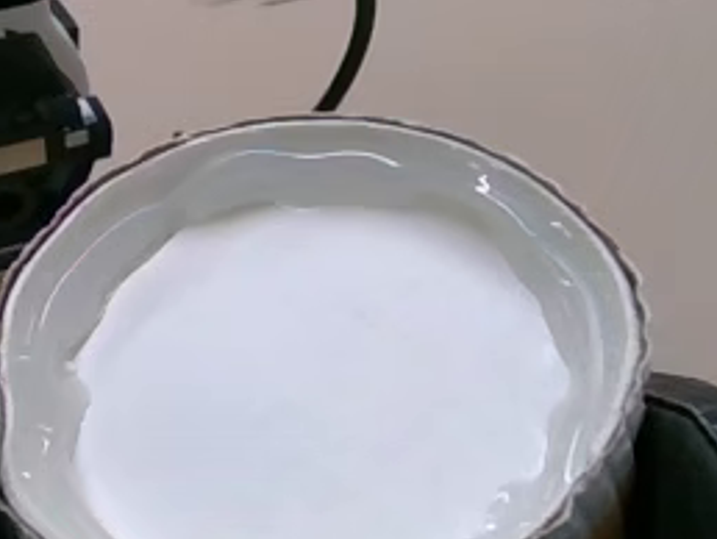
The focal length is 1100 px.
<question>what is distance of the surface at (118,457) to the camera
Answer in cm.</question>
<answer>About 8.6 centimeters.</answer>
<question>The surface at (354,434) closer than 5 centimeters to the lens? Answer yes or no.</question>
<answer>No.</answer>
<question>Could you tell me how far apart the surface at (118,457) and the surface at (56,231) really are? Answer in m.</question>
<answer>About 0.025 meters.</answer>
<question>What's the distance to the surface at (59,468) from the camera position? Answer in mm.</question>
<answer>About 84 millimeters.</answer>
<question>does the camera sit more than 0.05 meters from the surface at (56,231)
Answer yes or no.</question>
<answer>Yes.</answer>
